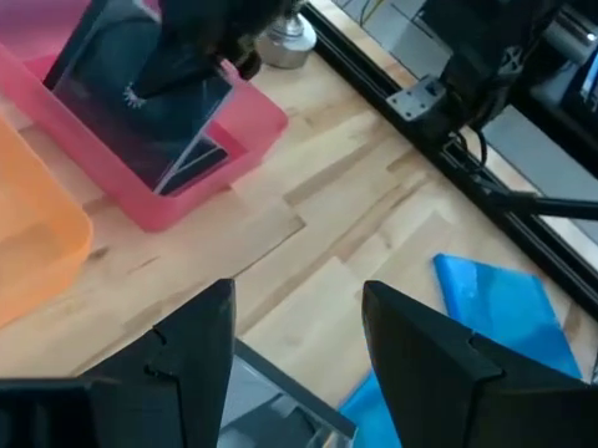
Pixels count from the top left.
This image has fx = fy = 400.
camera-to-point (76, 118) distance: 0.332 m
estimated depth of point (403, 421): 0.086 m
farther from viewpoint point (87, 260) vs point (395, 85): point (395, 85)
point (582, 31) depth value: 0.936 m
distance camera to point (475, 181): 0.684 m
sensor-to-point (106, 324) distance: 0.322 m
